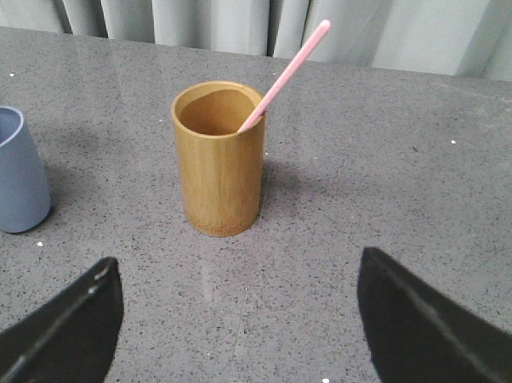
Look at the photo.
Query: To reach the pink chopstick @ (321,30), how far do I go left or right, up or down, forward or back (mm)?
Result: Right 52 mm; up 59 mm; forward 197 mm
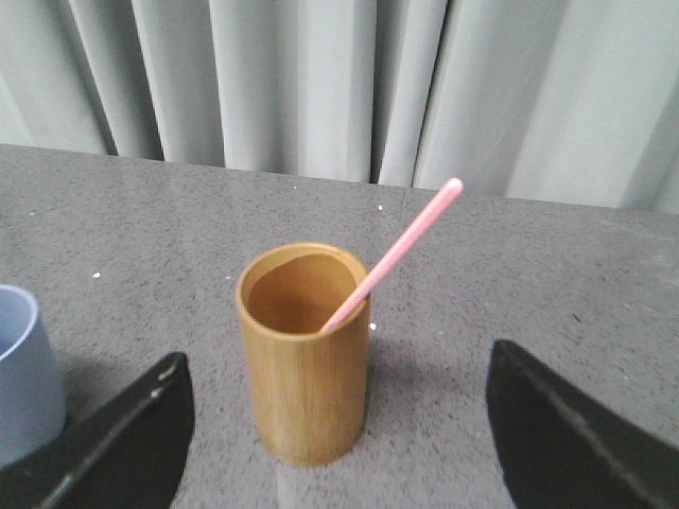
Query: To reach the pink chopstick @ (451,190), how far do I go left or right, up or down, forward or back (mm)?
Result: Right 49 mm; up 9 mm; forward 136 mm
